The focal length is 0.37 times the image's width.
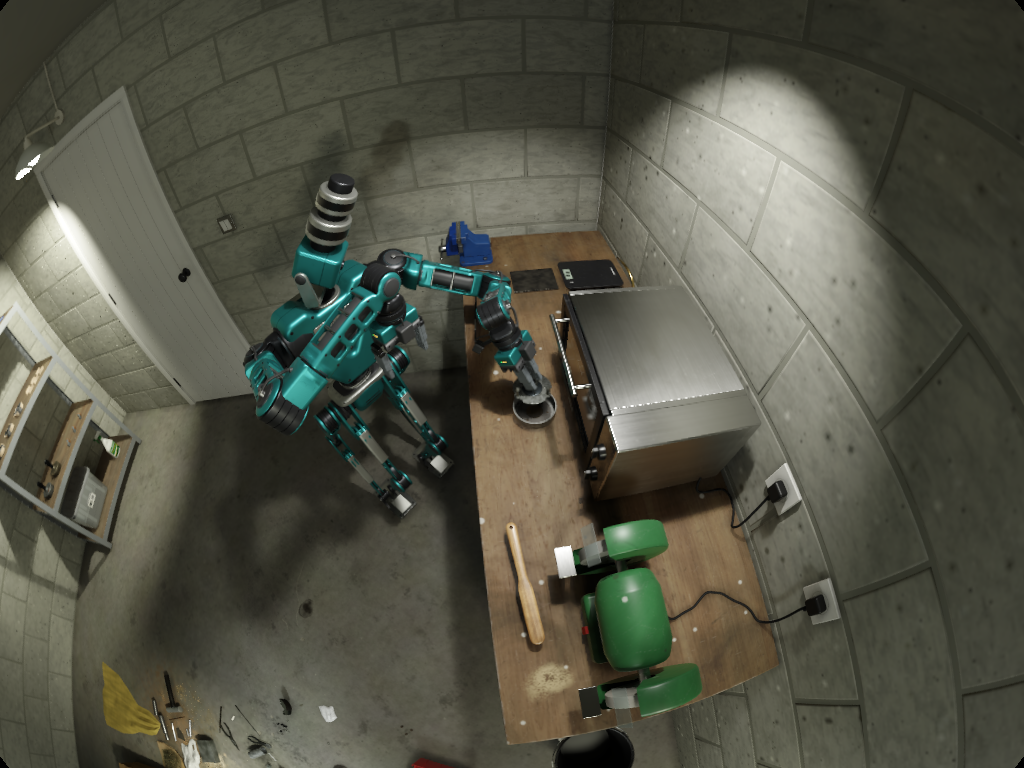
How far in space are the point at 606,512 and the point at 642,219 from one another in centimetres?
93.0

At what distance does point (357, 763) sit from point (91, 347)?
3068 millimetres

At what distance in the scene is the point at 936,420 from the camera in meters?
0.271

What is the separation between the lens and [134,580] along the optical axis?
1305 mm

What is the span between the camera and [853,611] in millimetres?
381

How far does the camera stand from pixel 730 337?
783 mm

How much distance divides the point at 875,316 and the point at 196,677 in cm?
278.1

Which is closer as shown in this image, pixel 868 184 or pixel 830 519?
pixel 868 184

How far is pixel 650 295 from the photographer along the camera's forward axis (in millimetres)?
890

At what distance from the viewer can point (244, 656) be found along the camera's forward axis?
119.0cm

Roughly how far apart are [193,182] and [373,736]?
8.160 feet

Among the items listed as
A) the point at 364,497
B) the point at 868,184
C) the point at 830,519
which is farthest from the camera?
the point at 364,497

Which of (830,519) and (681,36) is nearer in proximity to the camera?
(830,519)

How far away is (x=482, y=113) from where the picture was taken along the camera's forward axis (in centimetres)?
116.9

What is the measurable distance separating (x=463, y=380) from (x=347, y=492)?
911 millimetres

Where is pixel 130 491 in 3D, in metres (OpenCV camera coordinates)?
(-2.742, 0.773, 1.678)

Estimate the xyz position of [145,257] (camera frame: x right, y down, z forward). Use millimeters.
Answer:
(-1903, -657, 1248)

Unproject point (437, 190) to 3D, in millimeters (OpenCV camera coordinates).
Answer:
(-304, -790, 1402)

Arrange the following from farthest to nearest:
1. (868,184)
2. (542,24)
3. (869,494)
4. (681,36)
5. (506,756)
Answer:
(506,756)
(542,24)
(681,36)
(869,494)
(868,184)

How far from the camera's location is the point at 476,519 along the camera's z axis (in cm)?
169.2

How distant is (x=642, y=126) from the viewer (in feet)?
3.183

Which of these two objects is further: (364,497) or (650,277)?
(364,497)

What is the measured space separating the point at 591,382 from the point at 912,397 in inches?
22.88
